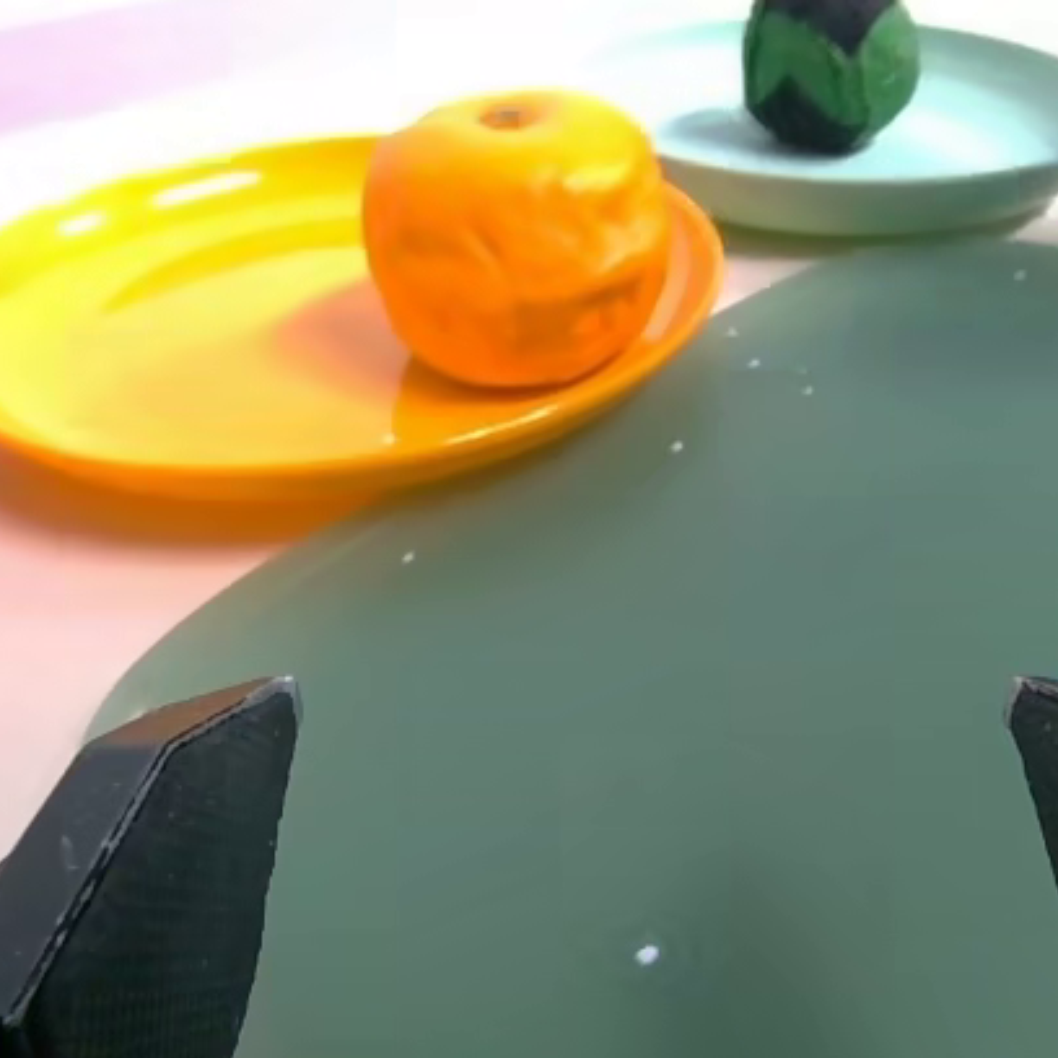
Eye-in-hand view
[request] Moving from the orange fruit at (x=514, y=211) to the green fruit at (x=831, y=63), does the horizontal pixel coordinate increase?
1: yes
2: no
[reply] 1
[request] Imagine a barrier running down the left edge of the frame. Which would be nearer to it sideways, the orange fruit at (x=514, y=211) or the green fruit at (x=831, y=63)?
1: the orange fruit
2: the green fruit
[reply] 1
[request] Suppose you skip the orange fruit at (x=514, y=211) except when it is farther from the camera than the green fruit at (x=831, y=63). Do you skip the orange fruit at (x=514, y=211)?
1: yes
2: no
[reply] 1
